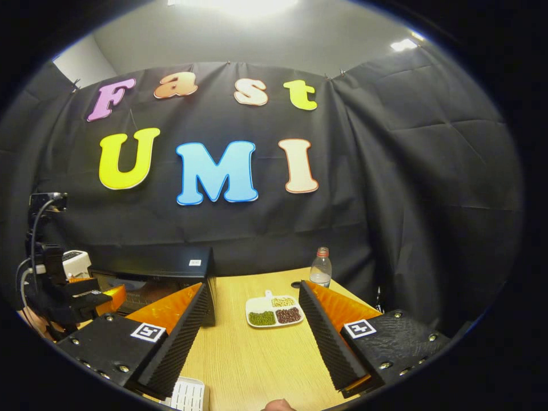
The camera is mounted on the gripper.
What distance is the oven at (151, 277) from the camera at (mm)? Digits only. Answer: 293
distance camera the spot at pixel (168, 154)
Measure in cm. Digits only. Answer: 62.0
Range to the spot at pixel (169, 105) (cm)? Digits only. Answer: 62.3
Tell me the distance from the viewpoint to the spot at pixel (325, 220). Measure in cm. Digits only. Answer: 79.0
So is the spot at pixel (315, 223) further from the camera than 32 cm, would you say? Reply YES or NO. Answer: YES
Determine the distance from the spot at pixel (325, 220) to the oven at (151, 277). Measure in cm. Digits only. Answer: 69.6
